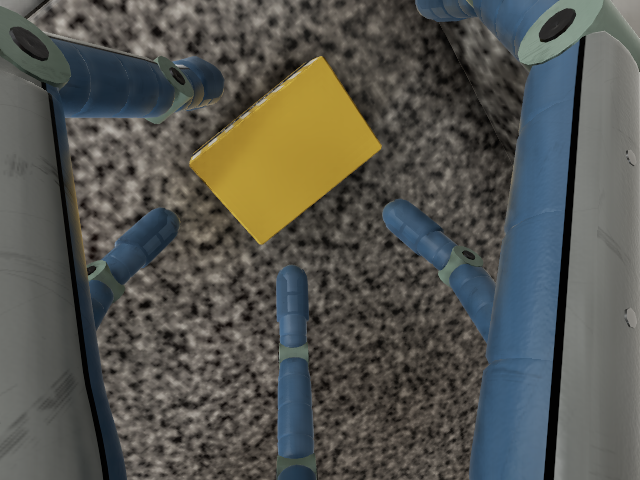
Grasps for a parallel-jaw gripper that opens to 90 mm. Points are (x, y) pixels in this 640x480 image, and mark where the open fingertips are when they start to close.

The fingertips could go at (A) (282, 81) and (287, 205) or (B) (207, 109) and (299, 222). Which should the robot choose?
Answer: B

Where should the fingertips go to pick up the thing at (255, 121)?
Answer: [[233, 87], [323, 203]]

